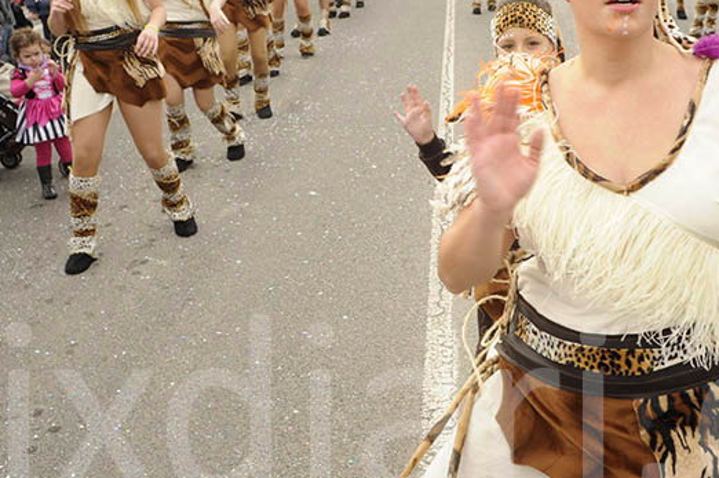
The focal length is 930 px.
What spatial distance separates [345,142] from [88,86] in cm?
302

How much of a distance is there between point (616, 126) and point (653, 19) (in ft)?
0.82

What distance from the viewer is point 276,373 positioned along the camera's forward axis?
14.3 ft

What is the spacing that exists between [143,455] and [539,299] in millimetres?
2272

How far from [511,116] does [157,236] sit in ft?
16.4

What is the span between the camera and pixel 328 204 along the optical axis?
22.0 ft

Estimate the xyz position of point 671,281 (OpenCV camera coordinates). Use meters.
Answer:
(0.64, 0.09, 1.89)

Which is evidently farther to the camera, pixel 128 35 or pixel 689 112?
pixel 128 35

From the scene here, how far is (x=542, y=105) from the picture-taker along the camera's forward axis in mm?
2036

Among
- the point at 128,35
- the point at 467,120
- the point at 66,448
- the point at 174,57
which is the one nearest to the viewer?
the point at 467,120

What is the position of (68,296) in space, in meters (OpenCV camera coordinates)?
(-1.65, 0.32, 5.49)

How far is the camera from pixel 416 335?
4649mm

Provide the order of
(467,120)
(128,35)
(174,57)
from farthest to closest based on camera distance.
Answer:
(174,57), (128,35), (467,120)

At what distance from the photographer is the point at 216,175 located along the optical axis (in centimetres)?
769

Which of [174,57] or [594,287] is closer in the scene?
[594,287]

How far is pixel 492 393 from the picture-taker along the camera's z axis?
213 cm

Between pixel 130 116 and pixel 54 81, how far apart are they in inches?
75.0

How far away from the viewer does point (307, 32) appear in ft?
41.6

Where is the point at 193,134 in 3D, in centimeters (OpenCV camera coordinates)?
(-159, -101, 910)

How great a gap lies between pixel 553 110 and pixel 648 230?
1.13ft

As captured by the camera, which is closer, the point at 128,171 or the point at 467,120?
the point at 467,120

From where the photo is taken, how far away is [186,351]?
4.66 metres

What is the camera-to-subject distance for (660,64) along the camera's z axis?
1.99m
